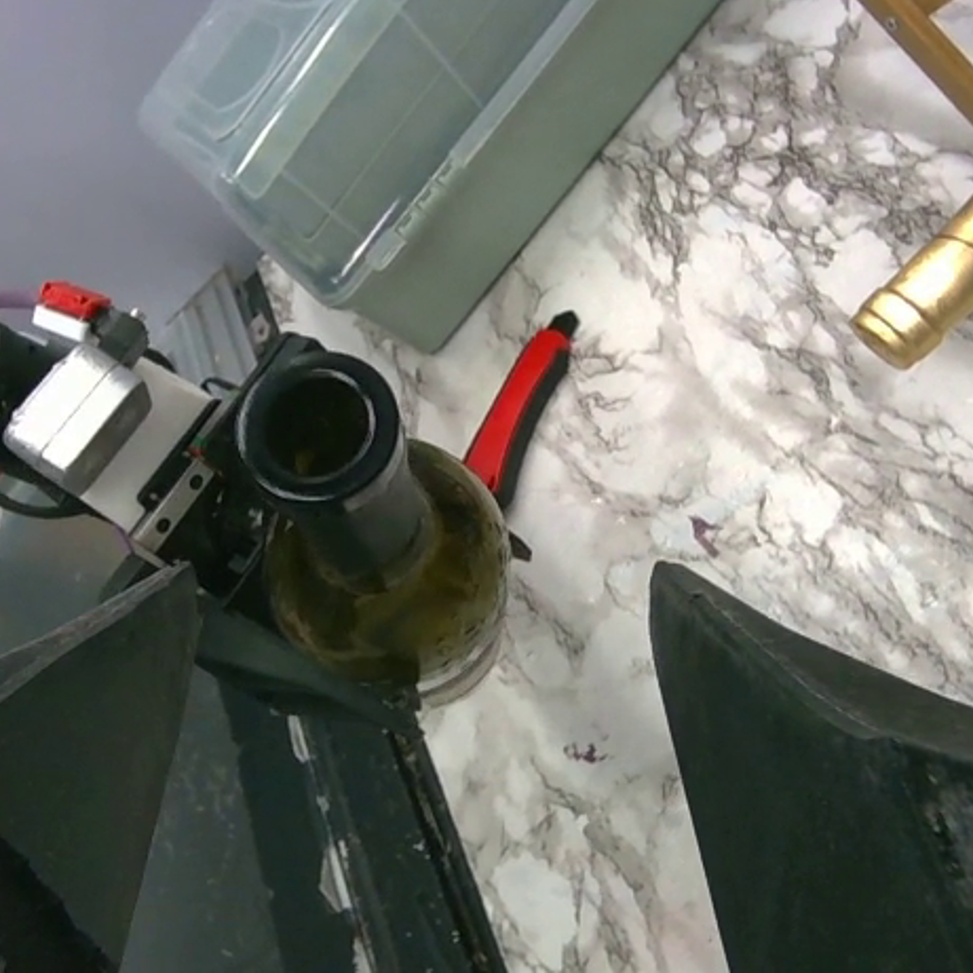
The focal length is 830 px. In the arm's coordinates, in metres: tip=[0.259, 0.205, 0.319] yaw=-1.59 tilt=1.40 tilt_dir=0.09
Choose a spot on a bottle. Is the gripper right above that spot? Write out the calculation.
Bottle: pixel (389, 541)
Going straight down, the gripper lands at: (819, 778)
Gap right in the image ≈ -0.021 m
Gap up in the image ≈ 0.020 m
Image right, in the arm's axes = (cos(yaw), sin(yaw)) = (cos(-1.59), sin(-1.59)) = (-0.019, -1.000)
Image up, in the arm's axes = (-sin(yaw), cos(yaw)) = (1.000, -0.019)
Move = gap right × image right + gap up × image up = -0.021 × (-0.019, -1.000) + 0.020 × (1.000, -0.019) = (0.020, 0.021) m
Goal = tip + move = (0.259, 0.205) + (0.020, 0.021) = (0.279, 0.226) m
Length of the move = √(0.020² + 0.021²) = 0.029 m
Lined up (within 0.02 m)? 0.029 ≥ 0.02, so no
